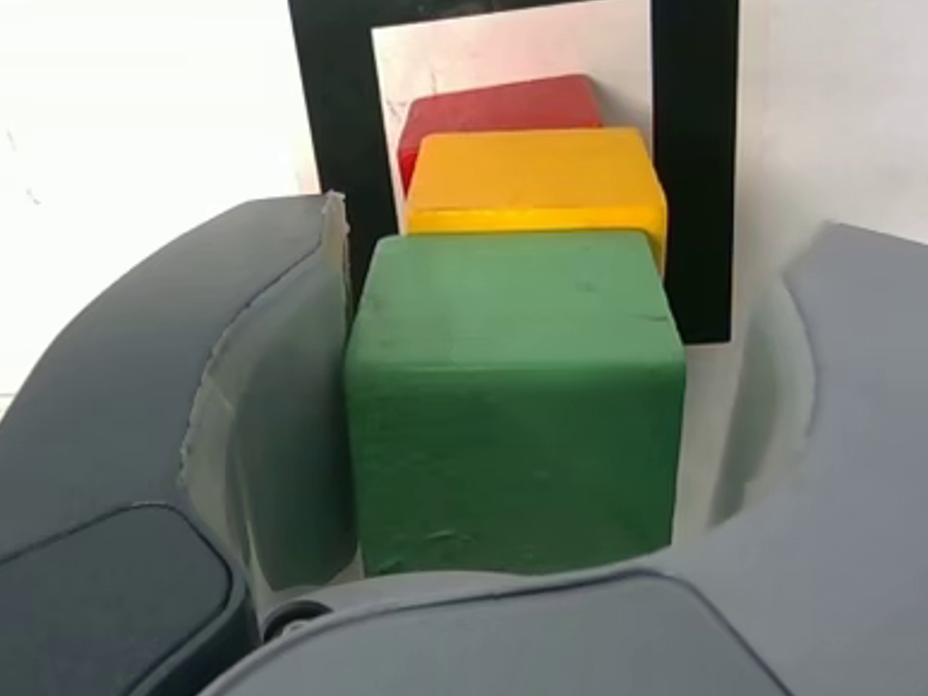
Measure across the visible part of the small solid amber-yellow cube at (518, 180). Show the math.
True size: about 4.3 cm
Opposite edges: (414, 165), (666, 203)
Size in the image = sqrt((666 - 414)^2 + (203 - 165)^2) = 255 px
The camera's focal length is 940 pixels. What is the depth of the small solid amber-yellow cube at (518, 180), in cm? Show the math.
Depth = focal length * true size / size in the image = 940 * 4.3 / 255 = 15.9 cm
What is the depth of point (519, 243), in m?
0.140
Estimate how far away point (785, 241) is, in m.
0.221
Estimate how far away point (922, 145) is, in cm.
20.6
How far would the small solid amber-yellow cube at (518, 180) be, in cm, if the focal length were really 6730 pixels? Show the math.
Depth = focal length * true size / size in the image = 6730 * 4.3 / 255 = 113.5 cm
